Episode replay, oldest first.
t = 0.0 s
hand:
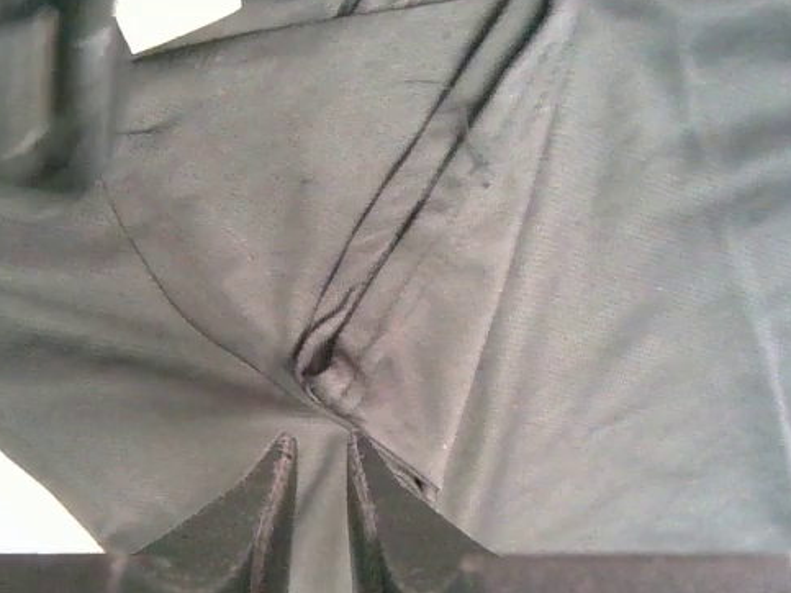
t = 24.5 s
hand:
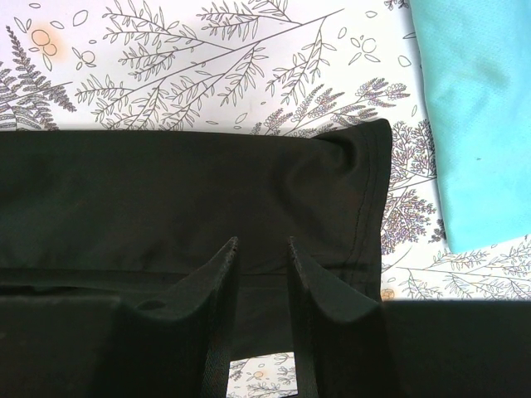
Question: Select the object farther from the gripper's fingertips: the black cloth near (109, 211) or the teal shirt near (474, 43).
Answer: teal shirt

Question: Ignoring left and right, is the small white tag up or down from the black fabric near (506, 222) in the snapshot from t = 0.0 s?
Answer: up

